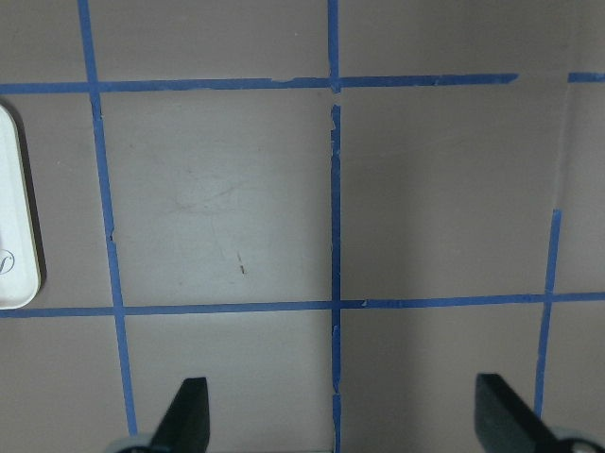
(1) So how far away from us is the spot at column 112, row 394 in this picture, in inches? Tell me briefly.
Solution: I'd say 20.1 inches.
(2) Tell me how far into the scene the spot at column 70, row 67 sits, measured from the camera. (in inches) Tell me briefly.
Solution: Looks like 17.0 inches.
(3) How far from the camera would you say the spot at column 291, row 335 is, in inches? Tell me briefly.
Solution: Roughly 19.6 inches from the viewpoint.
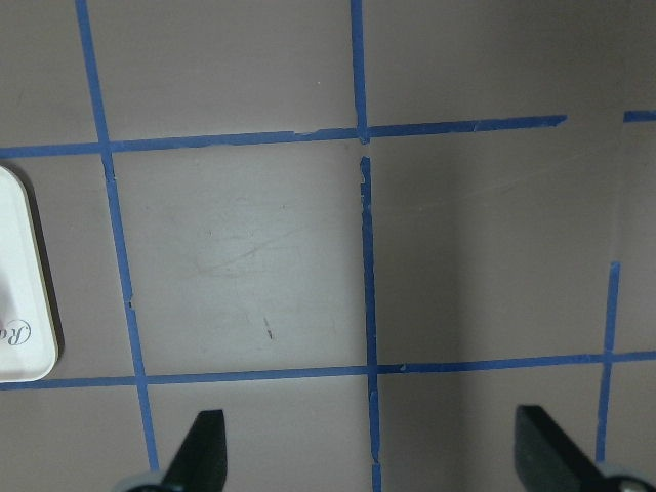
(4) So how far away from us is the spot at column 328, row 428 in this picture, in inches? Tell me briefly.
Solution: I'd say 20.0 inches.
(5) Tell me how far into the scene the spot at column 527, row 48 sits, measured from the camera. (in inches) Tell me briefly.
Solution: Looks like 16.5 inches.
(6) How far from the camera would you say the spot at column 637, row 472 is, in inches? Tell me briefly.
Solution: Roughly 20.3 inches from the viewpoint.
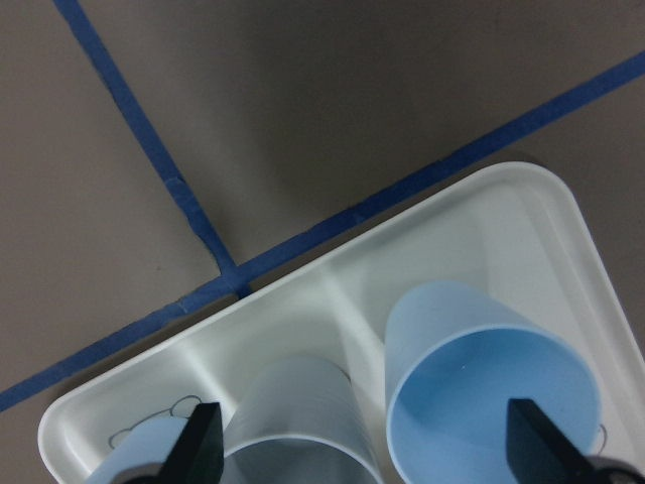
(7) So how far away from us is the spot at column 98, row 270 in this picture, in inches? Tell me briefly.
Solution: I'd say 9.5 inches.
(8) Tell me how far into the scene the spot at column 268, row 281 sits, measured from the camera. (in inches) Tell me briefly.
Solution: Looks like 9.6 inches.
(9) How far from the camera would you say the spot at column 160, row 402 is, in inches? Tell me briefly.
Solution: Roughly 10.1 inches from the viewpoint.
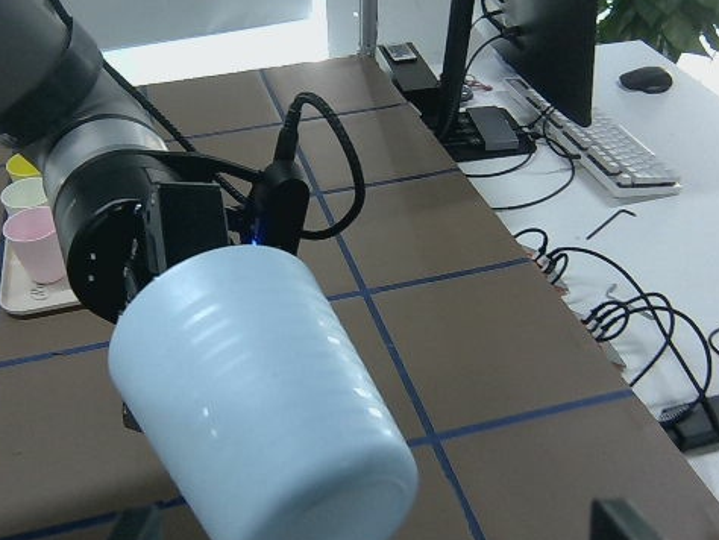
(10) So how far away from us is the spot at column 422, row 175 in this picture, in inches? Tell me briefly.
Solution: I'd say 45.3 inches.
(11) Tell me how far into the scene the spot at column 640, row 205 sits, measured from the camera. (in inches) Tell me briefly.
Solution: Looks like 46.8 inches.
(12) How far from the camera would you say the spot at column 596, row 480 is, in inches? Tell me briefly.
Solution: Roughly 28.5 inches from the viewpoint.
